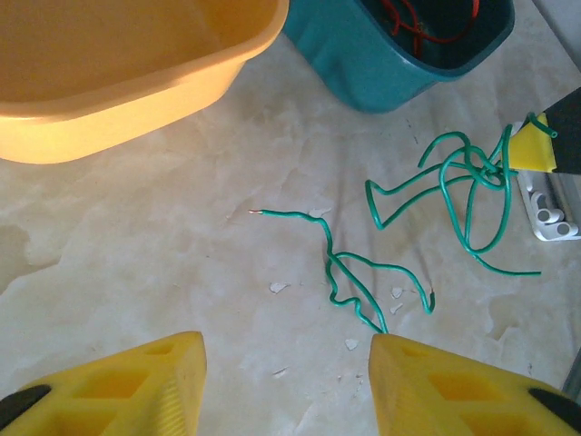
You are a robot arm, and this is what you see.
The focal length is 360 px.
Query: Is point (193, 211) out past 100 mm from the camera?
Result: yes
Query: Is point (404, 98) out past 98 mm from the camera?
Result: yes
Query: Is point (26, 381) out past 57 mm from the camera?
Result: yes
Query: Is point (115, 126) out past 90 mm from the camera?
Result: yes
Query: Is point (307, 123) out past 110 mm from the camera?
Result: yes
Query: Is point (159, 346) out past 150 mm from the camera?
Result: no
